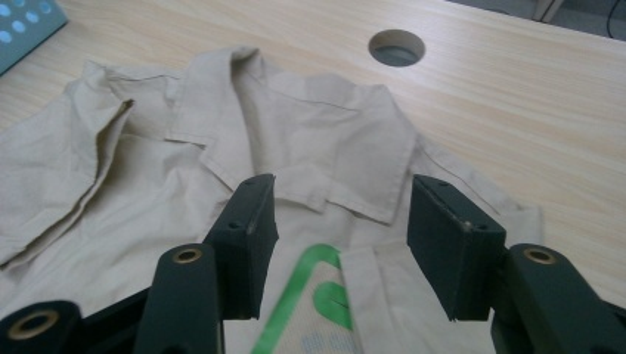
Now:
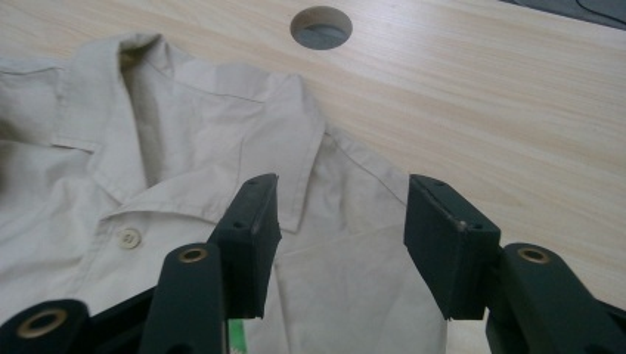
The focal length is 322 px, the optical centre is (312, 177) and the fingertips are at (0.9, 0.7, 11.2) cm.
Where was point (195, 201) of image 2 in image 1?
[300, 191]
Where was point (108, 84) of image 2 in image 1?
[220, 88]
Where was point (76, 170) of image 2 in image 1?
[188, 161]
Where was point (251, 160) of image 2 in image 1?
[348, 157]
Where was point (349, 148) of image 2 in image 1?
[432, 152]
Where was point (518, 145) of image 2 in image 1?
[593, 156]
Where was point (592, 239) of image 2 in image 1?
out of view
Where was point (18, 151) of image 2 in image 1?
[139, 143]
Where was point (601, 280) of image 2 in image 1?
out of view
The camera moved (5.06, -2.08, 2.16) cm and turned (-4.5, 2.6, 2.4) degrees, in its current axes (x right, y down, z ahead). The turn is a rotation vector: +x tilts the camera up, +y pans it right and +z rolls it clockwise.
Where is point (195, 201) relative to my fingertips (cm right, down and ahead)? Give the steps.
Match in image 1: (300, 191)
Lens distortion: small
With the camera's turn undone = (300, 191) rotated by (4.5, -2.6, -2.4) degrees = (285, 167)
Shift in x = 285 - 195 = 90 px
Pixels from centre = 285 - 312 = -27 px
Depth = (focal length × move right - pixels from centre × move ahead) / shift = (322 × 5.06 - (-27) × 2.16) / 90 = (1629.32 - (-58.32)) / 90 = 1687.64 / 90 = 18.8 cm
Right of the camera = (x - centre x) × depth / focal length = (195 - 312) × 18.8 / 322 = -6.8 cm
Down from the camera = (y - centre y) × depth / focal length = (201 - 177) × 18.8 / 322 = 1.4 cm
Offset = (right, down, depth) - fingertips = (-6.8, 1.4, 18.8) - (0.9, 0.7, 11.2) = (-7.7, 0.7, 7.6) cm
Between the fingers? no
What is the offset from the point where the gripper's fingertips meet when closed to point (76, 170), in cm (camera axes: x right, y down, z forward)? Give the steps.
Match in image 1: (188, 161)
Lens distortion: small
With the camera's turn undone = (188, 161) rotated by (4.5, -2.6, -2.4) degrees = (169, 141)
Shift in x = 169 - 76 = 93 px
Pixels from centre = 169 - 312 = -143 px
Depth = (focal length × move right - pixels from centre × move ahead) / shift = (322 × 5.06 - (-143) × 2.16) / 93 = (1629.32 - (-308.88)) / 93 = 1938.2 / 93 = 20.8 cm
Right of the camera ≈ -15.4 cm
Down from the camera ≈ -0.5 cm
Offset = (right, down, depth) - fingertips = (-15.4, -0.5, 20.8) - (0.9, 0.7, 11.2) = (-16.3, -1.2, 9.6) cm
Between the fingers? no
